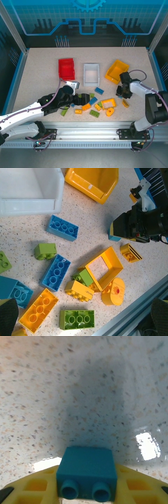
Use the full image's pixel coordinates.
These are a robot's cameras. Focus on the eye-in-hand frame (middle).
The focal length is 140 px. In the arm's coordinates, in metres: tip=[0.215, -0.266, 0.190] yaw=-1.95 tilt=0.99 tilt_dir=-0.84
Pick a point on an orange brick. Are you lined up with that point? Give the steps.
Orange brick: pixel (38, 310)
Where the gripper would land, going straight down: (27, 308)
Offset right in the image ≈ 0.018 m
Offset up in the image ≈ -0.004 m
Image right, in the arm's axes = (cos(yaw), sin(yaw)) = (cos(-1.95), sin(-1.95)) = (-0.370, -0.929)
Image up, in the arm's axes = (-sin(yaw), cos(yaw)) = (0.929, -0.370)
Move = offset right × image right + offset up × image up = 0.018 × (-0.370, -0.929) + (-0.004) × (0.929, -0.370) = (-0.010, -0.015) m
Goal = tip + move = (0.215, -0.266) + (-0.010, -0.015) = (0.205, -0.281) m
Distance to move = √((-0.010)² + (-0.015)²) = 0.018 m
Lined up (within 0.02 m)? 0.018 < 0.02, so yes
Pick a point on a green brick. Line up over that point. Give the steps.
Green brick: pixel (76, 319)
Where the gripper would land, going straight down: (27, 308)
Offset right in the image ≈ 0.088 m
Offset up in the image ≈ -0.018 m
Image right, in the arm's axes = (cos(yaw), sin(yaw)) = (cos(-1.95), sin(-1.95)) = (-0.370, -0.929)
Image up, in the arm's axes = (-sin(yaw), cos(yaw)) = (0.929, -0.370)
Move = offset right × image right + offset up × image up = 0.088 × (-0.370, -0.929) + (-0.018) × (0.929, -0.370) = (-0.049, -0.075) m
Goal = tip + move = (0.215, -0.266) + (-0.049, -0.075) = (0.166, -0.341) m
Distance to move = √((-0.049)² + (-0.075)²) = 0.090 m
Lined up before the move (within 0.02 m)? 0.090 ≥ 0.02, so no
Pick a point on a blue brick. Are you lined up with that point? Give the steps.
Blue brick: pixel (55, 272)
Where the gripper would land, going straight down: (27, 308)
Offset right in the image ≈ 0.043 m
Offset up in the image ≈ 0.063 m
Image right, in the arm's axes = (cos(yaw), sin(yaw)) = (cos(-1.95), sin(-1.95)) = (-0.370, -0.929)
Image up, in the arm's axes = (-sin(yaw), cos(yaw)) = (0.929, -0.370)
Move = offset right × image right + offset up × image up = 0.043 × (-0.370, -0.929) + 0.063 × (0.929, -0.370) = (0.043, -0.063) m
Goal = tip + move = (0.215, -0.266) + (0.043, -0.063) = (0.258, -0.329) m
Distance to move = √(0.043² + (-0.063)²) = 0.076 m
Lined up (within 0.02 m)? 0.076 ≥ 0.02, so no
